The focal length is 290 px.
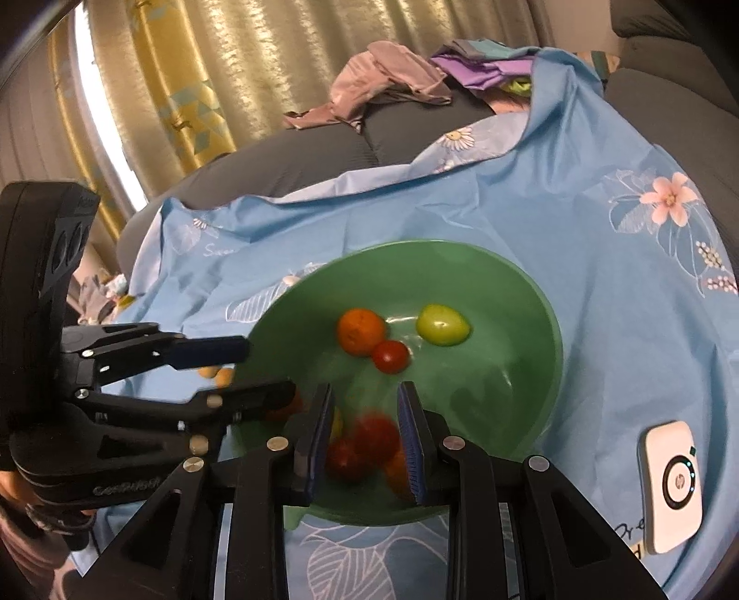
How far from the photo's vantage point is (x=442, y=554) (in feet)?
0.392

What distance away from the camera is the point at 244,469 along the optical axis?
64 mm

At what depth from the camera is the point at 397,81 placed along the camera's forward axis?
15.76 inches

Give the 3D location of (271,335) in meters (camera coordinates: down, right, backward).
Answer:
(0.015, -0.076, -0.215)

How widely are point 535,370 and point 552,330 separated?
0.103ft

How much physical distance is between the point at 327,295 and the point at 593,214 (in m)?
0.416

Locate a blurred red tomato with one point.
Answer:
(376,436)

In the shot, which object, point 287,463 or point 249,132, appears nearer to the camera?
point 287,463

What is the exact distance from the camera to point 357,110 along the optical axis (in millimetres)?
473

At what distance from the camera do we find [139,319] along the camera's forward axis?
0.458 m

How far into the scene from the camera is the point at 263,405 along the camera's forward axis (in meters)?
0.122

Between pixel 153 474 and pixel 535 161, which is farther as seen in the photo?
pixel 535 161

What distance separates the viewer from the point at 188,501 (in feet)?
0.157

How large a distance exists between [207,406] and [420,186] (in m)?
0.504

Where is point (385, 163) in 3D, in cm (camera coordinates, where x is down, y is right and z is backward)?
(-30.5, 3.4, -50.6)

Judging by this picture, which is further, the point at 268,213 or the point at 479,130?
the point at 268,213

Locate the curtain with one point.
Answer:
(208,69)

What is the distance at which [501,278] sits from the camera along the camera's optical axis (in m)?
0.180

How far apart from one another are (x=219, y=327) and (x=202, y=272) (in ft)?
0.787
